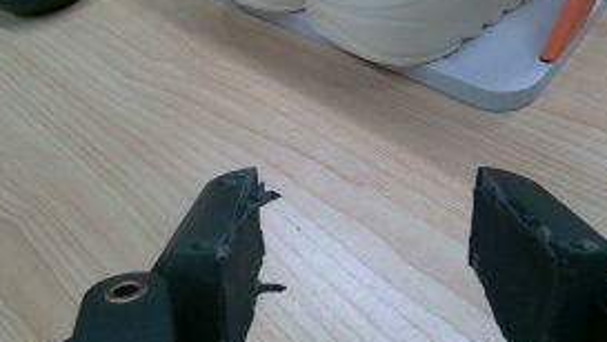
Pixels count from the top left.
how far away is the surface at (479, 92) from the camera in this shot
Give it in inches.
8.8
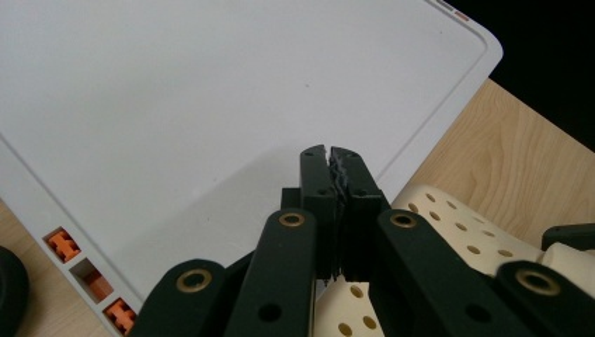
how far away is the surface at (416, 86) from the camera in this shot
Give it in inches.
5.9
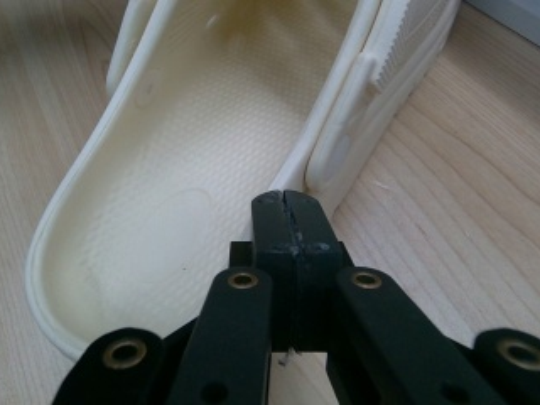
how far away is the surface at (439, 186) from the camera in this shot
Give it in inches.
6.5
